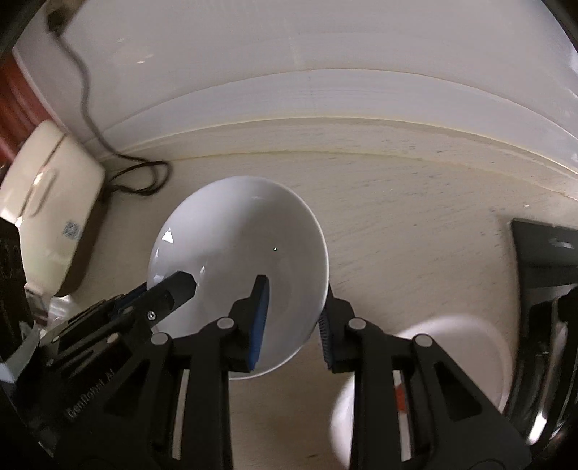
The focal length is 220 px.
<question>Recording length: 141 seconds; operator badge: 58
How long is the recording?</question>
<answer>The recording is 141 seconds long.</answer>
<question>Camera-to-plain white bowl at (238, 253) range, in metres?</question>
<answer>0.146 metres.</answer>
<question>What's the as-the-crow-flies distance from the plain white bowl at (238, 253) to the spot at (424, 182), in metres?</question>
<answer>0.205 metres.</answer>
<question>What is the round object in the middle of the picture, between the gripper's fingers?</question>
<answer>It is a white cup or bowl.</answer>
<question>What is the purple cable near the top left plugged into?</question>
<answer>The cable is dark, not purple.</answer>
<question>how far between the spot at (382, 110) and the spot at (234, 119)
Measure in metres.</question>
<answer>0.182 metres.</answer>
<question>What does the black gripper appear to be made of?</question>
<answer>The gripper appears to be made of black plastic held together with metal screws.</answer>
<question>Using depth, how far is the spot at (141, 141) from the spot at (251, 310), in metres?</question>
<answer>0.380 metres.</answer>
